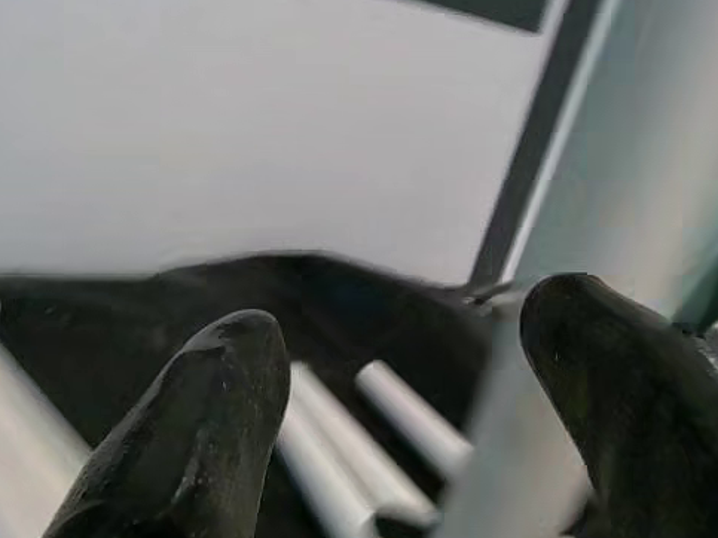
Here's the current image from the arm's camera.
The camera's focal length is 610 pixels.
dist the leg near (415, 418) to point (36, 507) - 26 cm
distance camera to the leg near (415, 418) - 47 cm
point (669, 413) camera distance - 7 cm
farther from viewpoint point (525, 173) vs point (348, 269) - point (525, 173)
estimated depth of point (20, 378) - 40 cm
